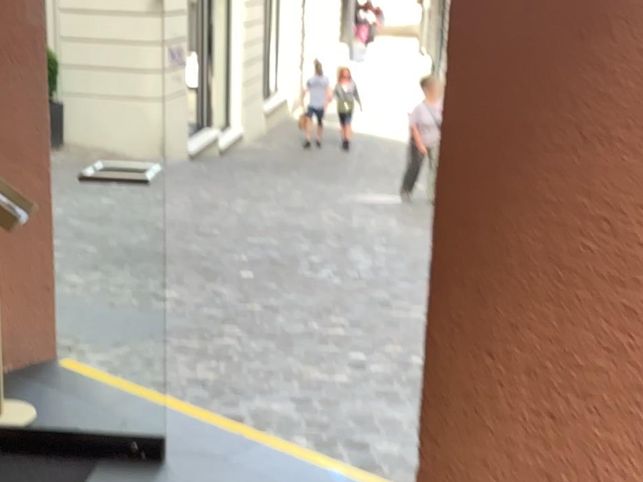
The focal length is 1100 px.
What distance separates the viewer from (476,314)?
212cm

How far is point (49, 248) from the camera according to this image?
4451mm

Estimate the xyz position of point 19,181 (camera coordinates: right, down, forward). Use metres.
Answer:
(-1.18, -0.23, 4.26)

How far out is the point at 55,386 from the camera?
12.8 ft

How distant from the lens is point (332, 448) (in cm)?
384

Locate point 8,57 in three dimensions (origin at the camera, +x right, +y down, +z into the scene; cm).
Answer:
(-118, -69, 413)

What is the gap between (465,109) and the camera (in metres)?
2.04

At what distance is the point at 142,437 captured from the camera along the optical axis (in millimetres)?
3486

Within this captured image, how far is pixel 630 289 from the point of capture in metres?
1.89

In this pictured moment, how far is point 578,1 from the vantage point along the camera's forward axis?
187cm

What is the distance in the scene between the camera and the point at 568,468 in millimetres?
2026

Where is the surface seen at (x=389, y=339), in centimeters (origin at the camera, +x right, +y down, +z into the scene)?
(30, 44, 491)
